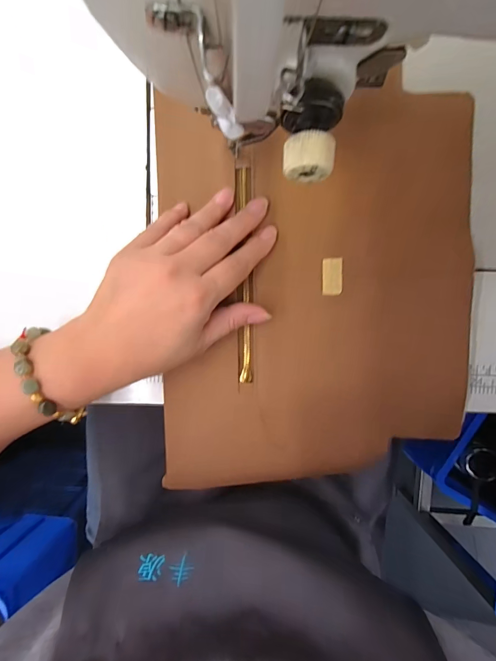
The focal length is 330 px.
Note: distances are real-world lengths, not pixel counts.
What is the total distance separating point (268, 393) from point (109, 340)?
0.410ft

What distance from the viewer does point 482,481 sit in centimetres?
67.8

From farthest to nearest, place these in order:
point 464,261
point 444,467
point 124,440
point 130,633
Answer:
point 444,467 → point 124,440 → point 464,261 → point 130,633

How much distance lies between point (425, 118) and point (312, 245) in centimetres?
12.1

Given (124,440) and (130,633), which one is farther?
(124,440)

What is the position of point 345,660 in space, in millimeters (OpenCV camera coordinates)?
(55, 188, 176)

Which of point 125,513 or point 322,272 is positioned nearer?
point 322,272

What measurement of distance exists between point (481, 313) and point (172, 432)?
0.263 metres

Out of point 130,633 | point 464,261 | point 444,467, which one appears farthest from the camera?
point 444,467

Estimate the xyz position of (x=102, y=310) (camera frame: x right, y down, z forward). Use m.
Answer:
(-0.097, -0.013, 0.215)

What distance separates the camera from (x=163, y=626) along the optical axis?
190 millimetres

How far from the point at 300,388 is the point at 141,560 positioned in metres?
0.170

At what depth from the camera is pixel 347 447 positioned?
26.9 cm

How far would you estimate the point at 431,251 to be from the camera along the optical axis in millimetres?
254

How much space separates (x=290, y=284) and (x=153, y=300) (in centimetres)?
10.9

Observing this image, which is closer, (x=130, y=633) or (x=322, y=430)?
(x=130, y=633)

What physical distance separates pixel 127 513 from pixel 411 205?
427mm

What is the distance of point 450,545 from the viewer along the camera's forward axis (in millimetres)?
726

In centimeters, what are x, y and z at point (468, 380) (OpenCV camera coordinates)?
(17.5, 4.1, 26.4)

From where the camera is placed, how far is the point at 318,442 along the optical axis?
271 mm

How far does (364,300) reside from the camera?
25.4 centimetres

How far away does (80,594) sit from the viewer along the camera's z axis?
192 millimetres

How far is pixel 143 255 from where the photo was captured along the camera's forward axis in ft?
0.708
